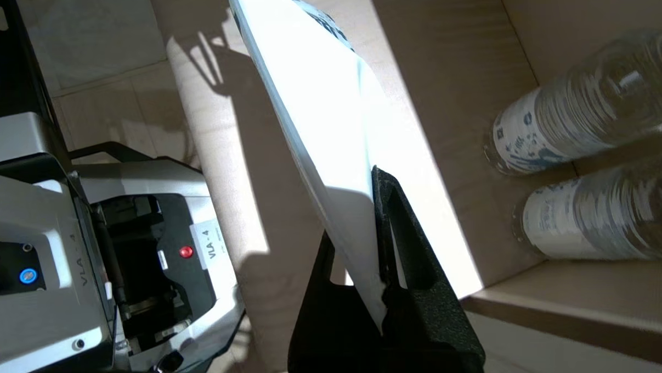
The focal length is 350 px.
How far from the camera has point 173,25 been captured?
33.5 cm

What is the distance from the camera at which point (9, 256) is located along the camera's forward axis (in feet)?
1.342

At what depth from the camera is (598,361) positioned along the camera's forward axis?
19.8cm

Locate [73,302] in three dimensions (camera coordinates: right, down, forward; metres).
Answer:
(-0.261, 0.117, 0.357)

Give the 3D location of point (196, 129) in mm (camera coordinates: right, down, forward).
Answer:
(-123, -52, 325)

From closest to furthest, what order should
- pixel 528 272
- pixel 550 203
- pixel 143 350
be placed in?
pixel 550 203 → pixel 528 272 → pixel 143 350

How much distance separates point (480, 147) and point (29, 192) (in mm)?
451

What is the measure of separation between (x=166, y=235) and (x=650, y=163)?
81.3 cm

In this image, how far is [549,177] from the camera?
36.1cm

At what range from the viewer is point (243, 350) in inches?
39.32

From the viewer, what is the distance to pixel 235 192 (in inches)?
12.28

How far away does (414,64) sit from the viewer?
361 millimetres

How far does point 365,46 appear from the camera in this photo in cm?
35.4

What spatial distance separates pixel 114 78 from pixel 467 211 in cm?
116.8

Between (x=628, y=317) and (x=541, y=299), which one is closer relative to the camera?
(x=628, y=317)

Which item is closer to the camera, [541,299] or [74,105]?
[541,299]

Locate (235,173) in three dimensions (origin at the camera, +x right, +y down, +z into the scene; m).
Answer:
(-0.085, -0.012, 0.314)

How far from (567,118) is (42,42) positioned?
4.648 ft

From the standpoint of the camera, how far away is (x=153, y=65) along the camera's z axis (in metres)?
1.129

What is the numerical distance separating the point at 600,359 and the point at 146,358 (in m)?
0.795

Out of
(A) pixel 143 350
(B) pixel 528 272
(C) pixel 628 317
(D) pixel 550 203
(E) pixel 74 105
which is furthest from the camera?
(E) pixel 74 105

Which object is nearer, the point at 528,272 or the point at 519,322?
the point at 519,322

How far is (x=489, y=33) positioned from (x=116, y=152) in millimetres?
813
